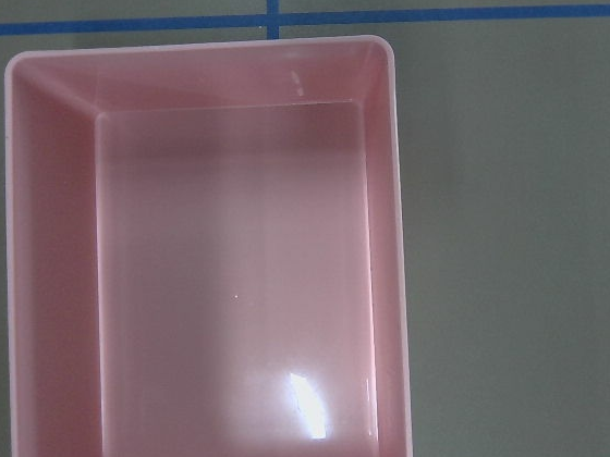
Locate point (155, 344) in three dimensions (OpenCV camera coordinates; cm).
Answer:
(-12.1, 9.4, 41.1)

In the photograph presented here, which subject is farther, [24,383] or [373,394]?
[373,394]

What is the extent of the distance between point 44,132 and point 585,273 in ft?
1.39

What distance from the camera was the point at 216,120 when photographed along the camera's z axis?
1.370 feet

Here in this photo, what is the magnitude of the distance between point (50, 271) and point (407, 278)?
267 millimetres

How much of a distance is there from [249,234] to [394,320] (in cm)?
14.7

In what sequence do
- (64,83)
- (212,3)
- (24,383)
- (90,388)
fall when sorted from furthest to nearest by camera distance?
(212,3), (90,388), (64,83), (24,383)

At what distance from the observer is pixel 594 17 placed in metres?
0.41

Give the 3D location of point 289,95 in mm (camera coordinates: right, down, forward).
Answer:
(-12, -105, 399)

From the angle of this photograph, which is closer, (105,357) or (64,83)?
(64,83)

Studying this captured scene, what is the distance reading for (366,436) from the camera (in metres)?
0.40

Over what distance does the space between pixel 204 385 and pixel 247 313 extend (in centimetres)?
6.8

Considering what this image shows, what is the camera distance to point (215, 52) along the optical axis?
0.33 m

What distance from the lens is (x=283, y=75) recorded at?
0.36 metres

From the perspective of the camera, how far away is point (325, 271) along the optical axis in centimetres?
40.8

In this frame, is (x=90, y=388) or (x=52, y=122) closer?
(x=52, y=122)

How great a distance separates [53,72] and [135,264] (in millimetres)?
156

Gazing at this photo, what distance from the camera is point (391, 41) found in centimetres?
41.8

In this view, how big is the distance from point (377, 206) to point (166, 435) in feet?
0.82

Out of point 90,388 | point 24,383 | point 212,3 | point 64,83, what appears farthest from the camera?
point 212,3

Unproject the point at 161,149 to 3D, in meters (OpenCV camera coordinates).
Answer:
(-0.118, -0.065, 0.418)

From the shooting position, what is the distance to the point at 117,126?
1.380 feet

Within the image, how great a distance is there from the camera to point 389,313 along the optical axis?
34.1cm
